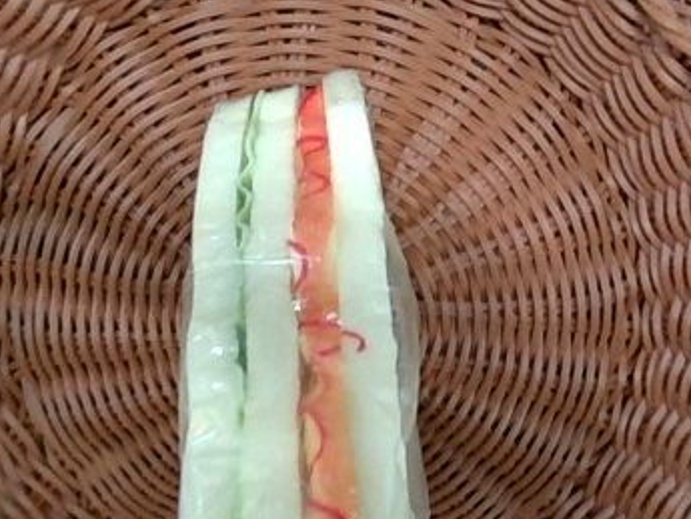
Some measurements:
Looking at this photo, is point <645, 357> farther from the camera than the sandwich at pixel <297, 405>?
yes
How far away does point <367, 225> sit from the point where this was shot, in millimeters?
Close to 197 millimeters.
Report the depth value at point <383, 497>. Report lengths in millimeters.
Roughly 163 millimeters from the viewpoint.
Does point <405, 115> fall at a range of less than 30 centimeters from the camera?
yes
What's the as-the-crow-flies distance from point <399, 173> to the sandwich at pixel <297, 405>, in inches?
My estimate is 4.0 inches.
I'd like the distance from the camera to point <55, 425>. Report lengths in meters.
Roughly 0.276 meters from the viewpoint.
